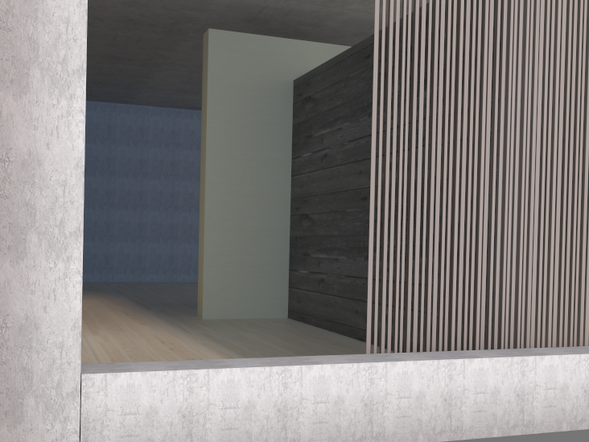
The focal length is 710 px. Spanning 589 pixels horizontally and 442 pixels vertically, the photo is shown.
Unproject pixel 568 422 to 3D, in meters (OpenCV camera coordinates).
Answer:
(1.11, 0.82, 2.88)

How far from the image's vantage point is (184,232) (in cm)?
1143

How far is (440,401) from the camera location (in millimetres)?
2669

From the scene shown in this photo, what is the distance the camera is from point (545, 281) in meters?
3.10

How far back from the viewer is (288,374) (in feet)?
8.05

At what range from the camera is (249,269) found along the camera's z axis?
6.32 metres

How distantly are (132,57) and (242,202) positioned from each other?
298cm

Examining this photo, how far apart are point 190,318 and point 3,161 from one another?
4194 mm

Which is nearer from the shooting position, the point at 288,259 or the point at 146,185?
the point at 288,259

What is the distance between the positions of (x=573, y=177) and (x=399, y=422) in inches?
54.9

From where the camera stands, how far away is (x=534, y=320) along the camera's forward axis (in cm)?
308

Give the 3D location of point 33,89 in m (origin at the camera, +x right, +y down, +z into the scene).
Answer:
(-0.79, -0.40, 2.17)

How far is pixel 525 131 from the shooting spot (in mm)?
3075

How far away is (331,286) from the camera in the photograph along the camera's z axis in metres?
5.56

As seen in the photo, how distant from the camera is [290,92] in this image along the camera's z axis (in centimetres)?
649

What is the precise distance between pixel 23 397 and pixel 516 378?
1.82 m

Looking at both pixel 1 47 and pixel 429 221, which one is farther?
pixel 429 221

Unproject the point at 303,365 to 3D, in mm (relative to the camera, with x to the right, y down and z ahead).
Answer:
(32, 505, 2480)

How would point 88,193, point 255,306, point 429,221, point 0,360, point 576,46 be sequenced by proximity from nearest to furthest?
point 0,360
point 429,221
point 576,46
point 255,306
point 88,193

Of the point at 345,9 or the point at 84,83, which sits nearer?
the point at 84,83

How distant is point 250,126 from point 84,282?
555 cm

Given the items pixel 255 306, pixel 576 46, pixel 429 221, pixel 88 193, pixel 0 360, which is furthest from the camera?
pixel 88 193

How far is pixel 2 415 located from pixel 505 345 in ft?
6.55
